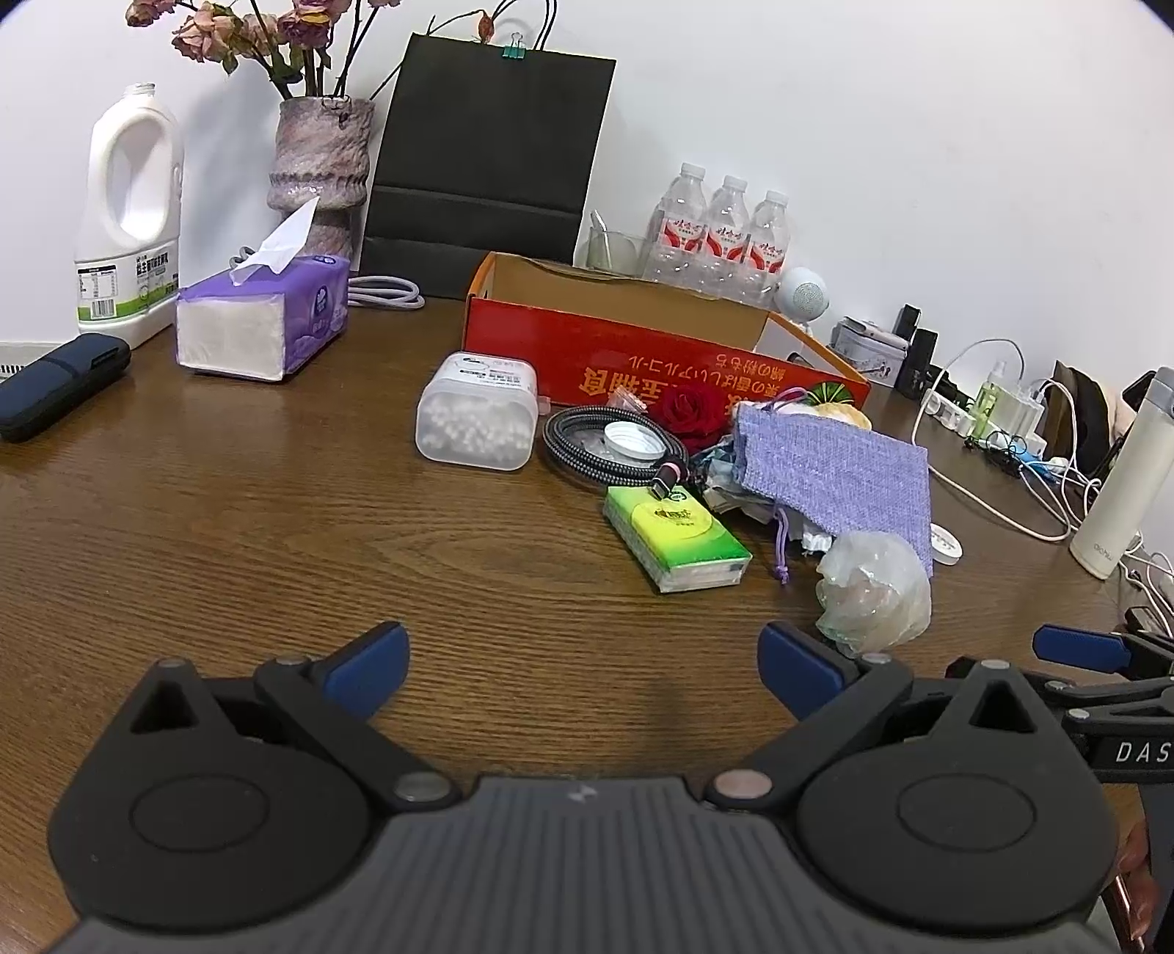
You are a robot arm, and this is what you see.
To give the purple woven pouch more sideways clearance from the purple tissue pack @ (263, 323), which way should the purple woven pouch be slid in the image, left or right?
Right.
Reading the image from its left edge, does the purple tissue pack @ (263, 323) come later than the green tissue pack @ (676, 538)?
No.
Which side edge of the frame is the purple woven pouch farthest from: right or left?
Left.
